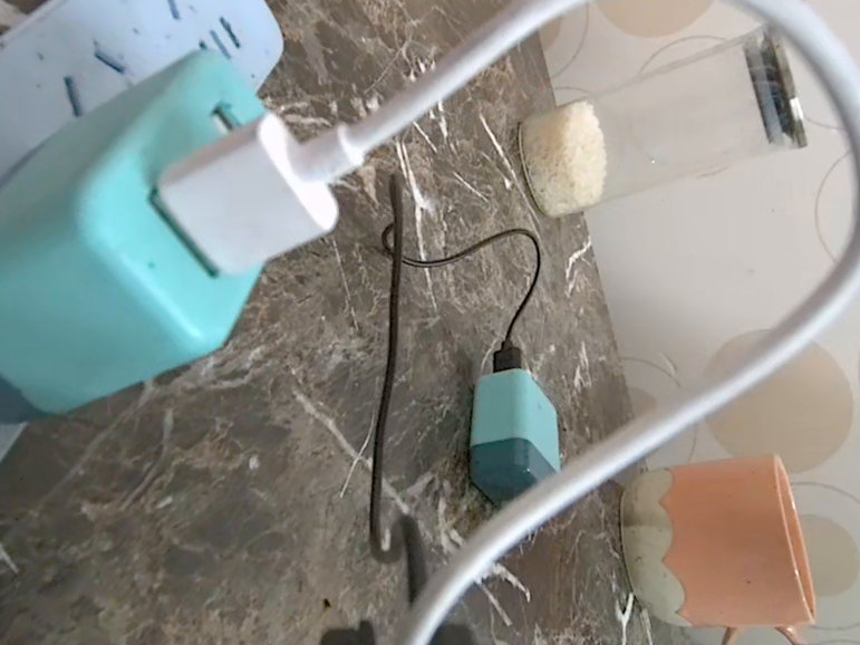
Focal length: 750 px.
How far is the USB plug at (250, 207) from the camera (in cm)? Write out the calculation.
Real size ≈ 1.4 cm
Endpoints: (215, 144), (277, 255)
Apparent size = sqrt((277 - 215)^2 + (255 - 144)^2) = 127 px
Distance = focal length * real size / apparent size = 750 * 1.4 / 127 = 8.3 cm
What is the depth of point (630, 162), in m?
0.460
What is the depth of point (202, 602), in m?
0.175
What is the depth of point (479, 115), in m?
0.425
